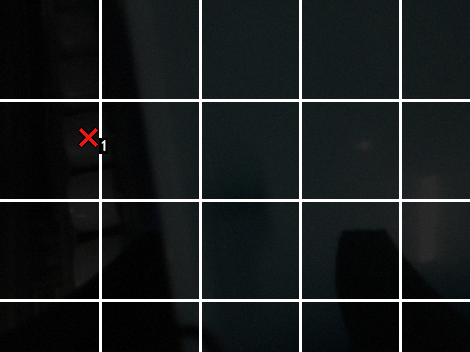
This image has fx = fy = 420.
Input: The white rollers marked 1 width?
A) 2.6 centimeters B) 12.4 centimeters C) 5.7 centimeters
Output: A) 2.6 centimeters
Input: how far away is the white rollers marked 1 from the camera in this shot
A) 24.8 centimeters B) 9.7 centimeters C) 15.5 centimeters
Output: A) 24.8 centimeters
